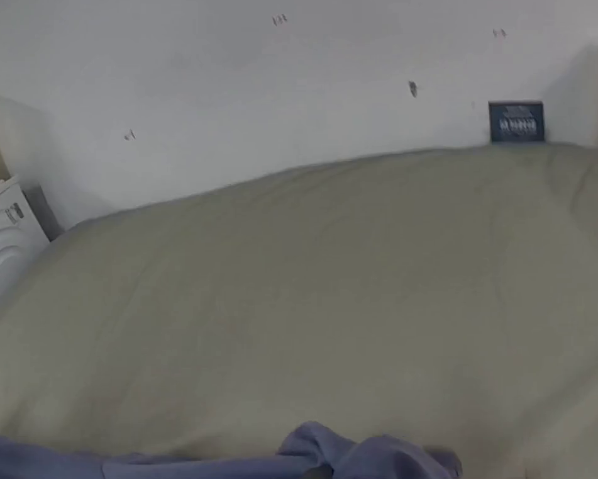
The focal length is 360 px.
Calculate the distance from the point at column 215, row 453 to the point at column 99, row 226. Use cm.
About 115.4 cm apart.
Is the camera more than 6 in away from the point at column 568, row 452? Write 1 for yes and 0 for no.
1
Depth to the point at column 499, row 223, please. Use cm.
53.0 cm or so.
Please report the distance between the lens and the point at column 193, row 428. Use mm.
Roughly 340 mm.
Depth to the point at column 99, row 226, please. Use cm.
Maybe 121.8 cm.
